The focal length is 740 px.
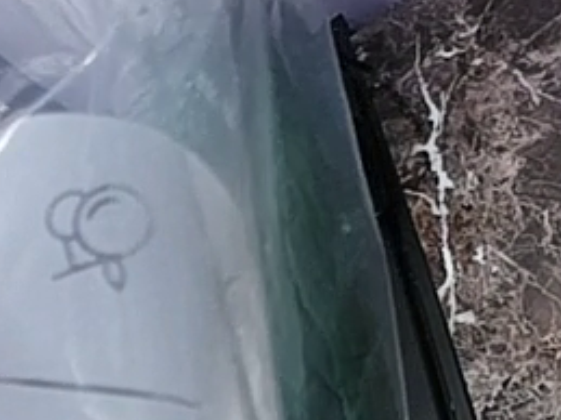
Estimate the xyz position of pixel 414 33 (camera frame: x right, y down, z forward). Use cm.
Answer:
(11.4, -15.1, 61.4)

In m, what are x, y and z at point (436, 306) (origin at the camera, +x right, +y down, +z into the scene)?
(0.090, 0.055, 0.419)

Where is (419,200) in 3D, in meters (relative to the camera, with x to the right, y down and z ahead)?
(0.092, -0.007, 0.485)

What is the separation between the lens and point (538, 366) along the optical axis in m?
0.346

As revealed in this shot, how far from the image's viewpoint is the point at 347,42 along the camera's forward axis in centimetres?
68.7

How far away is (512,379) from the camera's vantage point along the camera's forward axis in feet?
1.157

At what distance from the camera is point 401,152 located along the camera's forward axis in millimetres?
530

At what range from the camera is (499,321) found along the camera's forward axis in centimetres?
38.1

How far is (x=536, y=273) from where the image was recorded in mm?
382

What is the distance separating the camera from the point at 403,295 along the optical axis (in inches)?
17.48

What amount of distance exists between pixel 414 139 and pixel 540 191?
0.133 metres

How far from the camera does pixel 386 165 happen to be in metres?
0.532

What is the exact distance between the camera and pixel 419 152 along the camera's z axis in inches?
20.27
